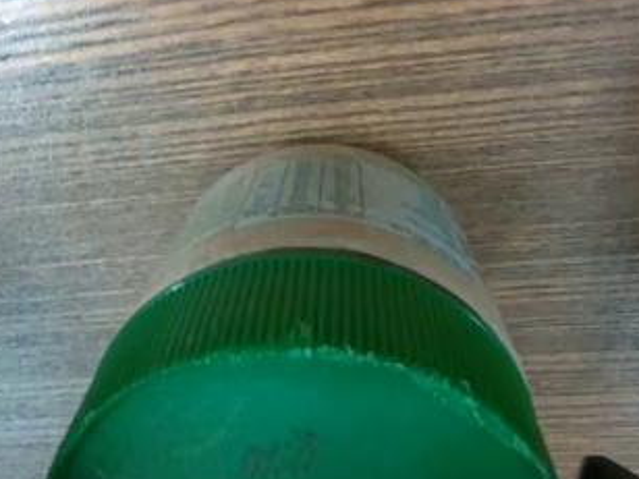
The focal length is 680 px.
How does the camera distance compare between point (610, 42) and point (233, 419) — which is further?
point (610, 42)

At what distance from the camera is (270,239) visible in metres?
0.10

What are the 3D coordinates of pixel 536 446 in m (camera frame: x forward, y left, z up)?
(0.080, -0.025, -0.024)

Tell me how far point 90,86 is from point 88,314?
0.190ft

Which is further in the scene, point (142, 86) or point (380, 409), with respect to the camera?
point (142, 86)

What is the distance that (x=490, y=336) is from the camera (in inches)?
3.61

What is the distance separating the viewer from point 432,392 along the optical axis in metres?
0.07

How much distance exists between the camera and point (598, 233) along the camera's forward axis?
0.15 m

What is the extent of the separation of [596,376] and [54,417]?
0.14 m

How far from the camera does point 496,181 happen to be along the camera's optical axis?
15.0 centimetres

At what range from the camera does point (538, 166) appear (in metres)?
0.15

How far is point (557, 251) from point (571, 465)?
0.203 feet

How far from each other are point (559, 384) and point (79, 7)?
0.14 meters

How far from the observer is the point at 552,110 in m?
0.14

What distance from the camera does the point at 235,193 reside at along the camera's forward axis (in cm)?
12.6

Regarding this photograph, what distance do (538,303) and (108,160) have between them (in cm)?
10.5

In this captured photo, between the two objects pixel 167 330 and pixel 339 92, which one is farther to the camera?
pixel 339 92

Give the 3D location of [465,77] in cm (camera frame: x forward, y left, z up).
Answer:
(14.2, -3.0, 3.4)

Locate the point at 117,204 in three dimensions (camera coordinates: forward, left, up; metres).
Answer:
(0.155, 0.048, 0.008)

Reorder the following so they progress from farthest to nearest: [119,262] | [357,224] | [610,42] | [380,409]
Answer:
[119,262] > [610,42] > [357,224] > [380,409]

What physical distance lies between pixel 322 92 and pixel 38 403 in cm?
11.4

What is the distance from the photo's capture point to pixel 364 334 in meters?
0.07

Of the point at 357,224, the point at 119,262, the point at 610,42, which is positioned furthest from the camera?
the point at 119,262
